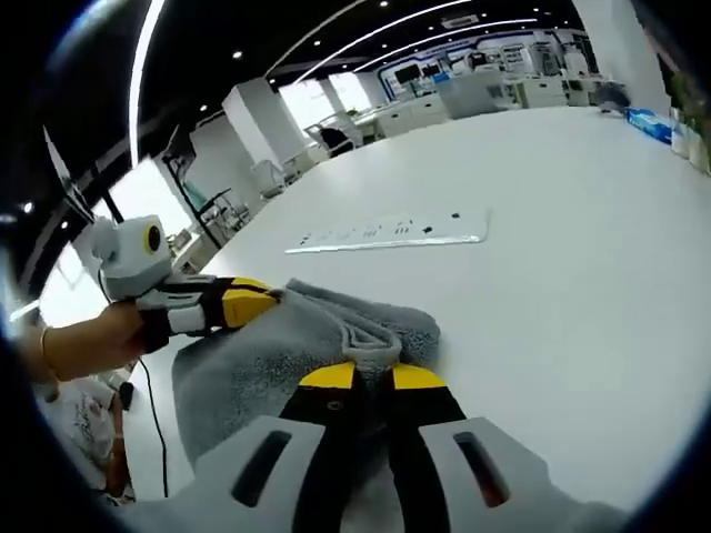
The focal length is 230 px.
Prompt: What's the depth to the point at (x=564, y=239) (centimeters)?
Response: 14.2 cm

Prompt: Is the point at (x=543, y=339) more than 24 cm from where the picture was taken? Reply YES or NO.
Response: NO

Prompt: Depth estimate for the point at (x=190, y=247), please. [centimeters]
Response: 167.8 cm

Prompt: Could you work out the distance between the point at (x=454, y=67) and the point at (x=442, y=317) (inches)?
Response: 138.5 in

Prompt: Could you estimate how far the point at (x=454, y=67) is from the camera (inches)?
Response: 86.5 in

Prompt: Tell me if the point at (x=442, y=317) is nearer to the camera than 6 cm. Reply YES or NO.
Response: NO

